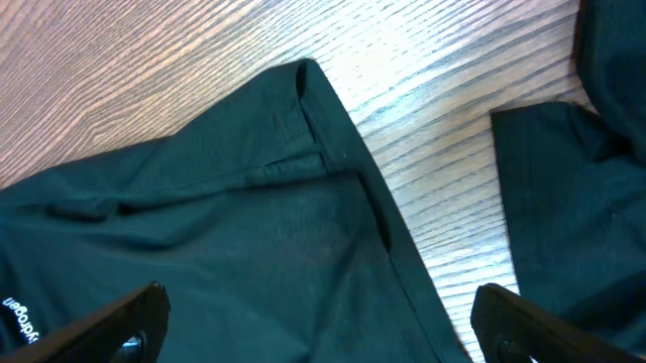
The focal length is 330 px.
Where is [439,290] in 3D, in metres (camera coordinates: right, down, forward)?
(0.087, 0.080, 0.237)

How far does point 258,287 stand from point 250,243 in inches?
1.61

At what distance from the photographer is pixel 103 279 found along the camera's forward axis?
0.326m

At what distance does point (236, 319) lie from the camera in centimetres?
29.1

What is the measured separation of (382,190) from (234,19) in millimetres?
155

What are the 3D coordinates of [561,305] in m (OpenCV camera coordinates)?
(0.157, 0.081, 0.210)

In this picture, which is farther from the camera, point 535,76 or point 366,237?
point 366,237

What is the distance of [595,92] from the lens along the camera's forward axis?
0.561 feet

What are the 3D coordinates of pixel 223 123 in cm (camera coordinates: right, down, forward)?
(-7.1, -4.2, 24.2)

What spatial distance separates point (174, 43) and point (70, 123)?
0.137 m

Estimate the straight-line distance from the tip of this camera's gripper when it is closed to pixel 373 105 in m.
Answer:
0.150

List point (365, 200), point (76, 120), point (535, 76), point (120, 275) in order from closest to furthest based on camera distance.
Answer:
point (535, 76) → point (365, 200) → point (76, 120) → point (120, 275)

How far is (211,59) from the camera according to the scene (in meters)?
0.237

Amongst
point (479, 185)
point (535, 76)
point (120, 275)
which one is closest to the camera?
point (535, 76)

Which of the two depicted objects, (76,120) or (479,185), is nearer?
(479,185)

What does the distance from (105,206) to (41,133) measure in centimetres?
9.5

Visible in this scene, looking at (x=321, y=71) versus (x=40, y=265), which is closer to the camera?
(x=321, y=71)

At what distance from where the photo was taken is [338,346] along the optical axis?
0.267 m

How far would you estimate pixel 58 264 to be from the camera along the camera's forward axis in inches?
13.37

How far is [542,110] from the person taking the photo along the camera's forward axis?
186mm

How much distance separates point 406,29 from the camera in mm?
196

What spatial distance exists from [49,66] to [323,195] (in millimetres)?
265

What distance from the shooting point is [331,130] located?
0.734ft

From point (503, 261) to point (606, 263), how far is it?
55 millimetres

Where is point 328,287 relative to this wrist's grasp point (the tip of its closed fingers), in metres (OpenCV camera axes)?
(0.007, 0.050, 0.162)

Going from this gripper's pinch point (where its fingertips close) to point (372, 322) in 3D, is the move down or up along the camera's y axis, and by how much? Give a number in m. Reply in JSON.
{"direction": "down", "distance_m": 0.076}

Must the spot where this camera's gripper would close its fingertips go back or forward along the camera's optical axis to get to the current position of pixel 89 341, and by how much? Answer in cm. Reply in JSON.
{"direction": "back", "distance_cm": 3.1}
